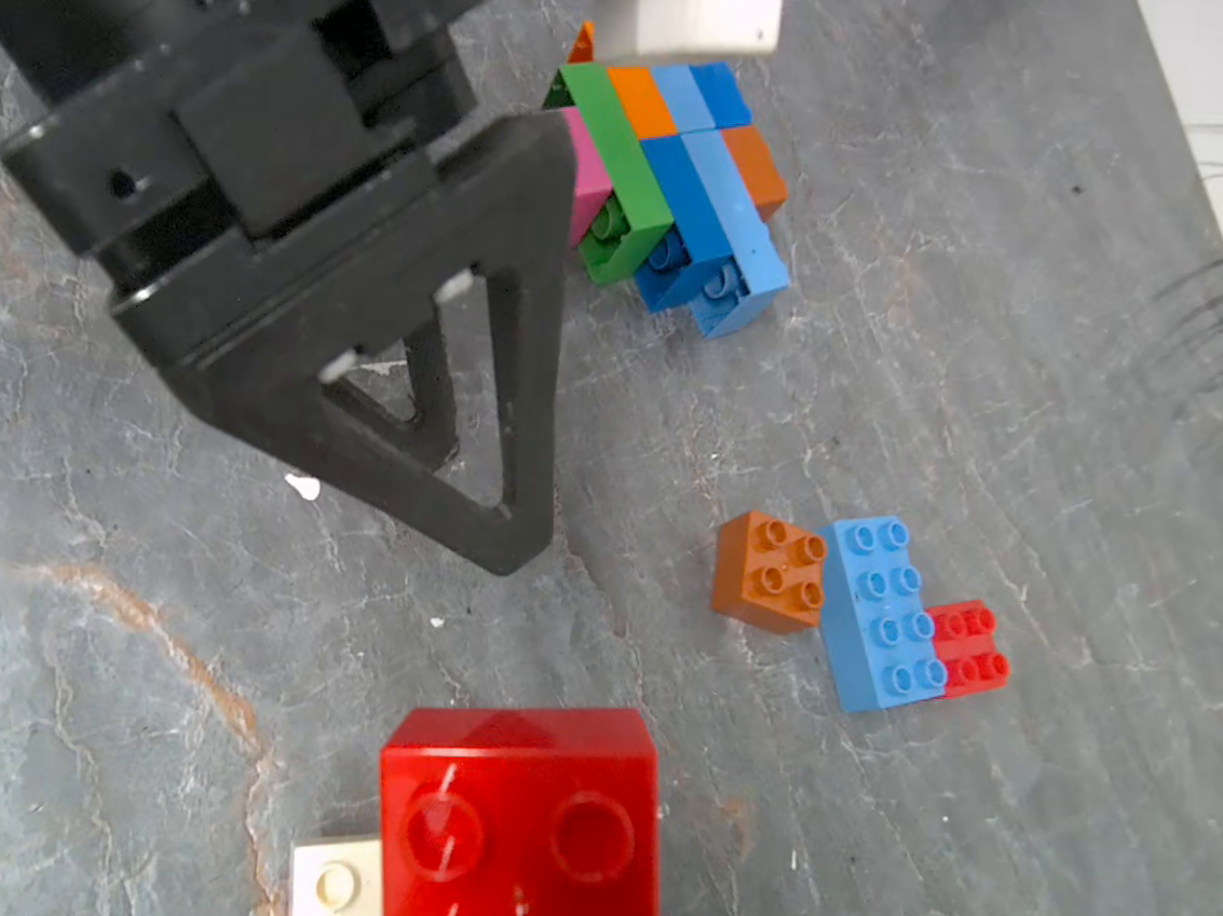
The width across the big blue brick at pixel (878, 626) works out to four centimetres.
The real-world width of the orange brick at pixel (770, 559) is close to four centimetres.
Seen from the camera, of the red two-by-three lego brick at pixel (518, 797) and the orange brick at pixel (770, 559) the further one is the orange brick.
